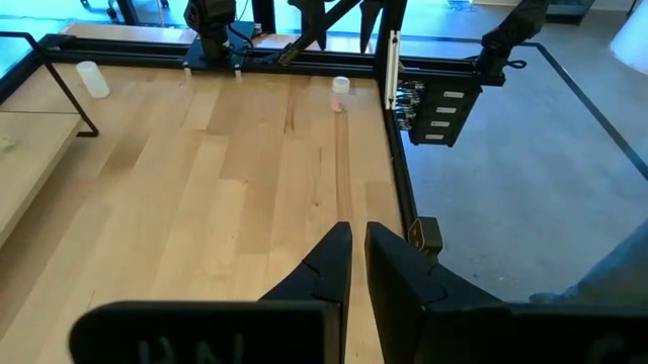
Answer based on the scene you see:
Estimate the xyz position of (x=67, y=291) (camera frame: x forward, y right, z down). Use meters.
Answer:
(0.398, -0.319, 0.131)

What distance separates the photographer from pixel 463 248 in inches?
57.77

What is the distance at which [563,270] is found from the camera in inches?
55.83

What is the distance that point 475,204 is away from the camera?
64.55 inches

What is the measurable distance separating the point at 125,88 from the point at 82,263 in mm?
392

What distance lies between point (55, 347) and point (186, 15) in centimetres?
58.8

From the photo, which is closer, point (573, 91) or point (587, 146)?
point (587, 146)

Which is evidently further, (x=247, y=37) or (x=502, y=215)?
(x=502, y=215)

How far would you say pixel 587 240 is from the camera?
1.532 metres

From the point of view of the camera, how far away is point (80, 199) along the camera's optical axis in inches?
19.04

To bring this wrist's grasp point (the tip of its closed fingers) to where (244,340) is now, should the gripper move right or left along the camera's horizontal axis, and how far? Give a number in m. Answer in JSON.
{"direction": "left", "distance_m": 0.019}

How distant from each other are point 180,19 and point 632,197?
320.6 centimetres

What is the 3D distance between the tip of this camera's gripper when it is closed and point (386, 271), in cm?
3.2

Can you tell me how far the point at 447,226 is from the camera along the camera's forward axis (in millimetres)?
1542

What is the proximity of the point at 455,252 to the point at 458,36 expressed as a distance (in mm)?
2190

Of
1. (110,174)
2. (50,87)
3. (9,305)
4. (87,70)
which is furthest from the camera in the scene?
(50,87)

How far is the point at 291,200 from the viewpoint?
1.670ft

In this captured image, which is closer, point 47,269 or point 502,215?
point 47,269

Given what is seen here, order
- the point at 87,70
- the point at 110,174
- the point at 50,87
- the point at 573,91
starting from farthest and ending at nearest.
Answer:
1. the point at 573,91
2. the point at 50,87
3. the point at 87,70
4. the point at 110,174

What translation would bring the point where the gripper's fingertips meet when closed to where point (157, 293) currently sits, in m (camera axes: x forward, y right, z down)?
(0.295, -0.221, 0.116)

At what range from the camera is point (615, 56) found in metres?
2.822

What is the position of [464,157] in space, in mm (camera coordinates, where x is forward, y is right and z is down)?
(1859, 781, -158)

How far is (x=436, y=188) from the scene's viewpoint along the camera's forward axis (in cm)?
169.2

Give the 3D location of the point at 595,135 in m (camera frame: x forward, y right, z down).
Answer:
(2.074, 1.722, -0.314)

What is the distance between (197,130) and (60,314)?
0.339 m

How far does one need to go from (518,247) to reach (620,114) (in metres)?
1.583

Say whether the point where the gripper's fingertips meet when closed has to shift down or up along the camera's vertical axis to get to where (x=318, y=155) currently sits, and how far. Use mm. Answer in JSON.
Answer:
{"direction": "up", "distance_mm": 71}
